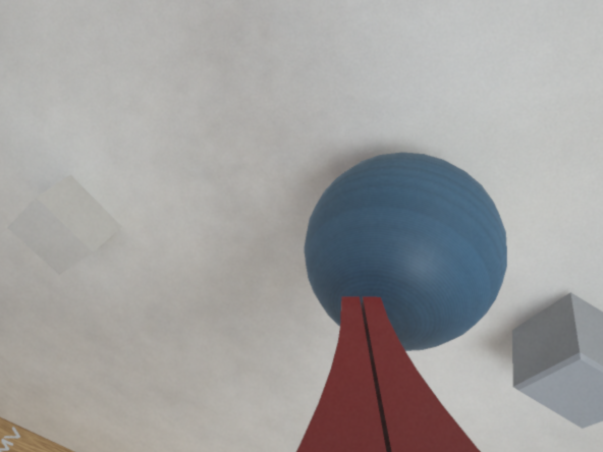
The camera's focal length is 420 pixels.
Q: The point at column 50, row 50 closer than the cube at column 576, row 361? Answer yes or no.
A: No
Q: I wonder if the ball at column 408, row 245 is further away from the camera than the point at column 289, row 417. Answer yes or no.
A: No
Q: How far away from the viewer does the point at column 393, row 98 sit? Roughly is fine.
A: 15 cm
Q: At what distance from the camera does the point at column 601, row 53 appear? Roughly is fine.
A: 12 cm
Q: Of the two, the point at column 591, row 117 and the point at column 244, row 273, which one is farther back?
A: The point at column 244, row 273
Q: Estimate the true distance between the cube at column 576, row 361 and the ball at column 408, row 245. Roughly is fine.
A: 9 cm
